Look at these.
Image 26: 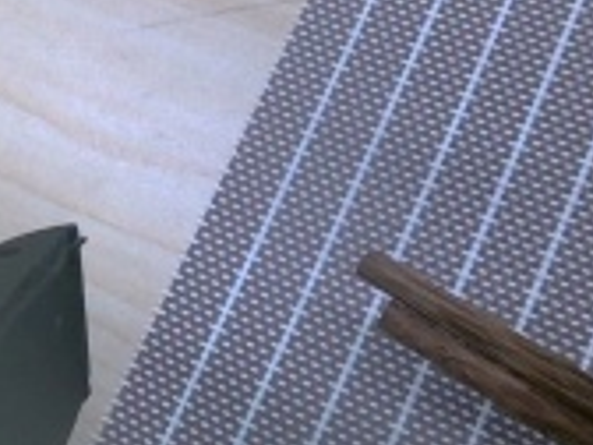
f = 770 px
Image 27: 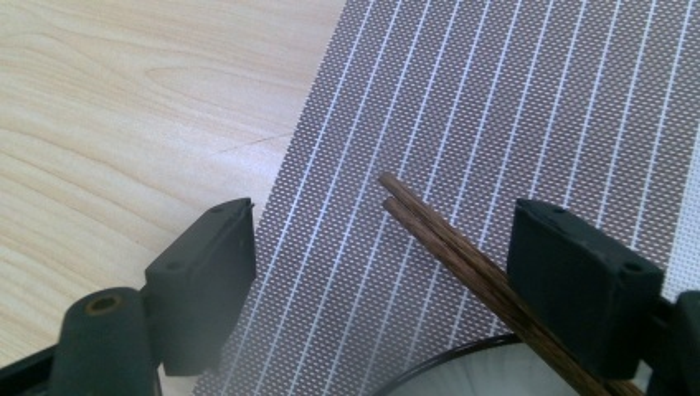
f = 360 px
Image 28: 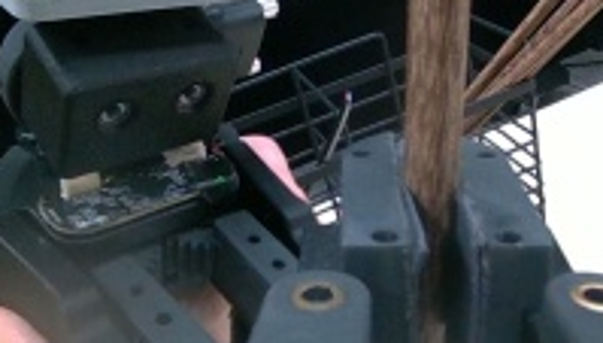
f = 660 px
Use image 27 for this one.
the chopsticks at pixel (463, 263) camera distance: 0.102 m.
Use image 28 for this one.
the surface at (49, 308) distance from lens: 0.142 m.
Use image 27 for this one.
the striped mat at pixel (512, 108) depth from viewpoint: 0.146 m.
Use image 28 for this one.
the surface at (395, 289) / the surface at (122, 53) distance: 0.100 m.
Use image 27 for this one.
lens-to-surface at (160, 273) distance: 0.064 m.
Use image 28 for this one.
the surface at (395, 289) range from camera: 0.077 m.
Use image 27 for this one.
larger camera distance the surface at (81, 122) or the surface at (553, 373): The surface at (81, 122).
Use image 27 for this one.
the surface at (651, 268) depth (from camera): 0.063 m.
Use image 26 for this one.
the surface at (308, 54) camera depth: 0.156 m.
